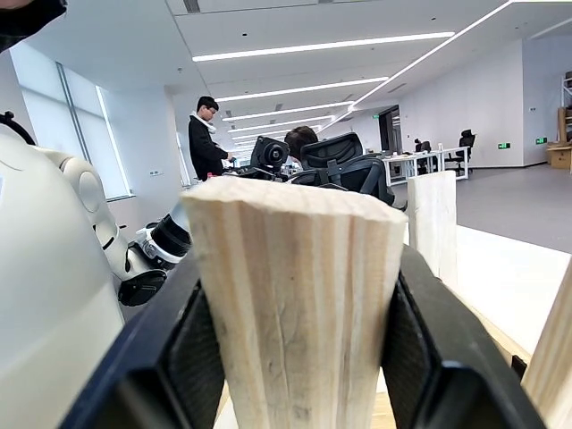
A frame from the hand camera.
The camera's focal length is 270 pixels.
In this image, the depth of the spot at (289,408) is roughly 7.3 cm.
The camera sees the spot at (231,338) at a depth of 6.2 cm.
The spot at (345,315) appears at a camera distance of 6.5 cm.
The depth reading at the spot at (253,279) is 6.2 cm.
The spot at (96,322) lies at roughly 25.0 cm from the camera.
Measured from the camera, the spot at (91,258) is 25.8 cm away.
